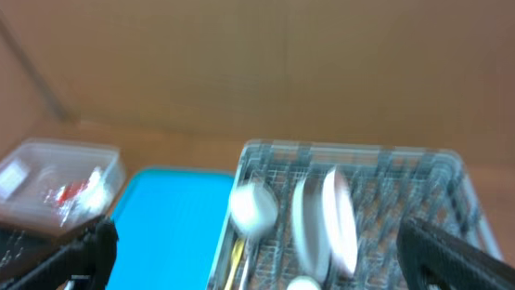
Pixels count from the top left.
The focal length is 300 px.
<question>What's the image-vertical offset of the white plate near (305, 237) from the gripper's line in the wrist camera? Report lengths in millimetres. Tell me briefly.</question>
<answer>Should be 310 millimeters down.</answer>
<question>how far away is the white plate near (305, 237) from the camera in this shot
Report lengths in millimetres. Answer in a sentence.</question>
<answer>I'd estimate 497 millimeters.</answer>
